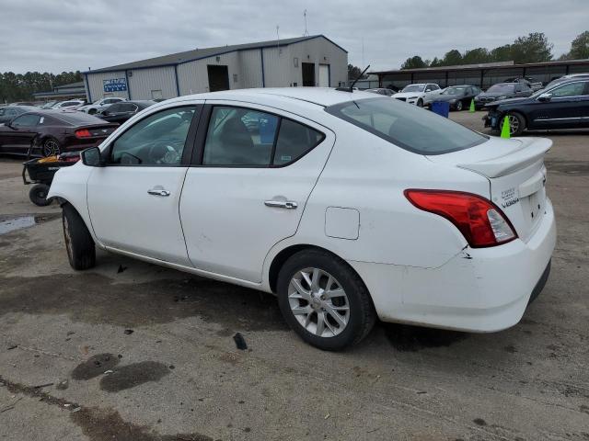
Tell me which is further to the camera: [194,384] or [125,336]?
[125,336]

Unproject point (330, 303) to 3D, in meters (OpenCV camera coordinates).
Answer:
(0.23, 0.52, 3.03)

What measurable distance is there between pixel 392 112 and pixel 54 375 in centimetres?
286

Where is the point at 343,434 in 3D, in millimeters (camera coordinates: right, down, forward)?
(249, 1082, 2459)

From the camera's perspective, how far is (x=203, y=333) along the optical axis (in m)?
3.53

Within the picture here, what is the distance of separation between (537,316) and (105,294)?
3.54 m

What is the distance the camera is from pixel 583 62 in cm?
4234

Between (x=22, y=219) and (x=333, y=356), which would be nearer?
(x=333, y=356)

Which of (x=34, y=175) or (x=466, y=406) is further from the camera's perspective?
(x=34, y=175)

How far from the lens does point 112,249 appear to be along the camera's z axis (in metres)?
4.41

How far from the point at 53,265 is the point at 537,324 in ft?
15.0

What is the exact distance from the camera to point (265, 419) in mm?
2600

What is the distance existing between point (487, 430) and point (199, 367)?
67.3 inches

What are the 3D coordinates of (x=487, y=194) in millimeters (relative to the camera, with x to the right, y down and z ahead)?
(1004, -137, 2533)

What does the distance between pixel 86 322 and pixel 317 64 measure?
4938 centimetres

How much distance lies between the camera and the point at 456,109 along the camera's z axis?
1119 inches

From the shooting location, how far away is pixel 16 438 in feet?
8.27

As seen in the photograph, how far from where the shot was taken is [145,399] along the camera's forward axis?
2.81m

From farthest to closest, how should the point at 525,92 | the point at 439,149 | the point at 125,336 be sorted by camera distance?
the point at 525,92
the point at 125,336
the point at 439,149

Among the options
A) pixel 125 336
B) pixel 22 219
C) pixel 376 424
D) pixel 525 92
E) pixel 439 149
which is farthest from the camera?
pixel 525 92

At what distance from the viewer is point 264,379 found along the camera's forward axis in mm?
2947

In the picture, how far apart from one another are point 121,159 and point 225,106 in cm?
122

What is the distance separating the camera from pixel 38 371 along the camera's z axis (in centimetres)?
313
